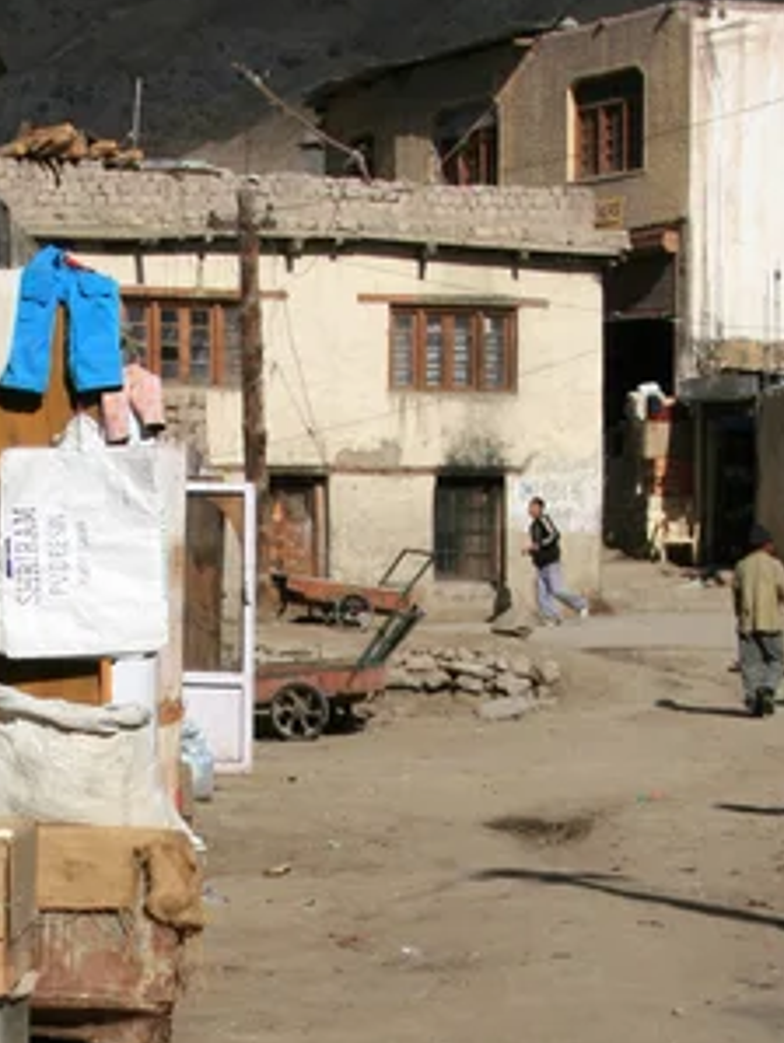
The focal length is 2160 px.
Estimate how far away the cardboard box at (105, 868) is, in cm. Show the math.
Opposite edges: (36, 834), (159, 834)
Actual size: about 33.7 cm
Size in the image = 159 - 36 = 123 px
Distance = focal length * actual size / size in the image = 2160 * 33.7 / 123 = 591.8 cm
